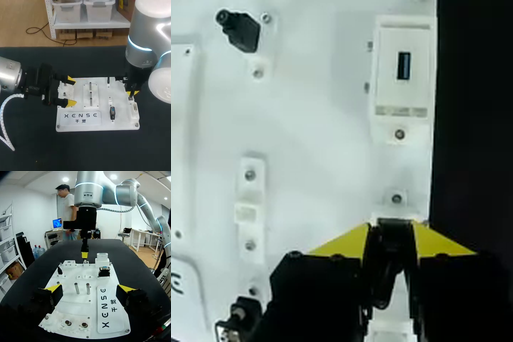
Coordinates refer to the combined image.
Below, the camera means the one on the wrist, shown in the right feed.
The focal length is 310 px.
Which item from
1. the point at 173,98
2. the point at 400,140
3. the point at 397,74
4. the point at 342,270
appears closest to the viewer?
the point at 342,270

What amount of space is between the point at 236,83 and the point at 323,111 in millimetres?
54

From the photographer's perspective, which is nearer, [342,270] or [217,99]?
[342,270]

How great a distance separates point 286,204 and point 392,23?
0.103 m

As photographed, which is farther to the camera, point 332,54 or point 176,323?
point 176,323

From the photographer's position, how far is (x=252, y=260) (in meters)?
0.169

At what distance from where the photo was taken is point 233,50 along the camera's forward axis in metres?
0.161

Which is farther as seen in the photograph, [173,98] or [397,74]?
[173,98]

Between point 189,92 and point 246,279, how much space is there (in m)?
0.112

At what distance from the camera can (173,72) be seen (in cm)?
16.7

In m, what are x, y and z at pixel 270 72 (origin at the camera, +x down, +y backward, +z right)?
(-0.050, -0.158, -0.039)

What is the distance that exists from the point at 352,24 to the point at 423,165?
81 mm

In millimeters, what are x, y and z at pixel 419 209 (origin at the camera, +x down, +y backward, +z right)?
(20, -149, 37)

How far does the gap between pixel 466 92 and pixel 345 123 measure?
0.064 metres

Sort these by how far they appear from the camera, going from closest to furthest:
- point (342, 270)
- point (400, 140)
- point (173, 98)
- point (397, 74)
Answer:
1. point (342, 270)
2. point (397, 74)
3. point (400, 140)
4. point (173, 98)

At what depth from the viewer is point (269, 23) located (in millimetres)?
156

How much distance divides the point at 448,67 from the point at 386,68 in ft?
0.139

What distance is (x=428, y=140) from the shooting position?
5.72 inches

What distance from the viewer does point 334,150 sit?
155mm

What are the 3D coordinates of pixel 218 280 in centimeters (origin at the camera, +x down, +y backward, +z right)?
(7.0, -17.5, -7.8)

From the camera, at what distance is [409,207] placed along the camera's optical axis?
0.491 ft

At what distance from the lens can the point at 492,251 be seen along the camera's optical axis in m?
0.152

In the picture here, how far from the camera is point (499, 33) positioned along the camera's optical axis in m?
0.140
